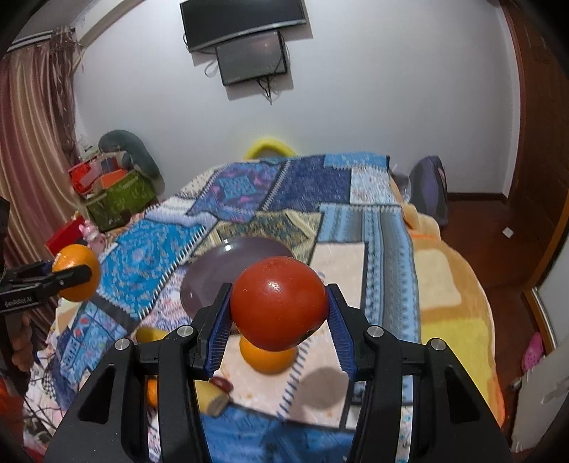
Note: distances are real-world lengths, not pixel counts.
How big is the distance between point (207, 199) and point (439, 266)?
21.80 inches

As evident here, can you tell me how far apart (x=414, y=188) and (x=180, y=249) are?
1347mm

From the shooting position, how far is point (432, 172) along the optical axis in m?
1.072

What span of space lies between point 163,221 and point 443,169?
4.968 feet

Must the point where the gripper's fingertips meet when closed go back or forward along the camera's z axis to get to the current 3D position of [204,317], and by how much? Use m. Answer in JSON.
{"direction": "back", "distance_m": 0.041}

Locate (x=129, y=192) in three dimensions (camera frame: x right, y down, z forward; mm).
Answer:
(-1093, -313, 1328)

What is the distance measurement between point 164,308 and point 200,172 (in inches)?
54.41

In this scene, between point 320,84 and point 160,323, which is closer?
point 160,323

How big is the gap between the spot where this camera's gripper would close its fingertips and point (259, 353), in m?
0.126

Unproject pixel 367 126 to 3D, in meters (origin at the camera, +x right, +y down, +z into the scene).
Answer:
(0.556, -0.678, 1.178)

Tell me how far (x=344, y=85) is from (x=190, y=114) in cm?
101.0

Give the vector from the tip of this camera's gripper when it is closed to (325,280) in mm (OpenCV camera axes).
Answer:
(69, 31, 190)

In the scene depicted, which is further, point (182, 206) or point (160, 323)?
point (182, 206)

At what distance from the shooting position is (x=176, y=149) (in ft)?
4.632

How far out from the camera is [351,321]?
0.268ft

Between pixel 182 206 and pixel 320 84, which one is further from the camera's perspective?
pixel 320 84

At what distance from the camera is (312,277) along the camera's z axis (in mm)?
103

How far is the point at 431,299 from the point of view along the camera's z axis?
0.252m

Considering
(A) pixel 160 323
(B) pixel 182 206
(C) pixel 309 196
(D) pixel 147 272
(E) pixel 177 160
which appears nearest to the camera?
(A) pixel 160 323

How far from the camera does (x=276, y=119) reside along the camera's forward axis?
123.9cm

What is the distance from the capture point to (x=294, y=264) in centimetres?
10.6

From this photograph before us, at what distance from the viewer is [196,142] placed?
54.22 inches

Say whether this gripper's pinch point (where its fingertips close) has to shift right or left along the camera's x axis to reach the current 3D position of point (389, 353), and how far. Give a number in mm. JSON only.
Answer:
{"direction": "right", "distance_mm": 37}

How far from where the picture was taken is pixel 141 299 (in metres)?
0.343

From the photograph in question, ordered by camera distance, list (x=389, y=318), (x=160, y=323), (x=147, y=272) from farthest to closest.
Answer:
1. (x=147, y=272)
2. (x=160, y=323)
3. (x=389, y=318)

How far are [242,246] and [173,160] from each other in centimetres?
141.9

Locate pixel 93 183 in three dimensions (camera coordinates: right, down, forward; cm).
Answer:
(-132.6, -37.3, 113.5)
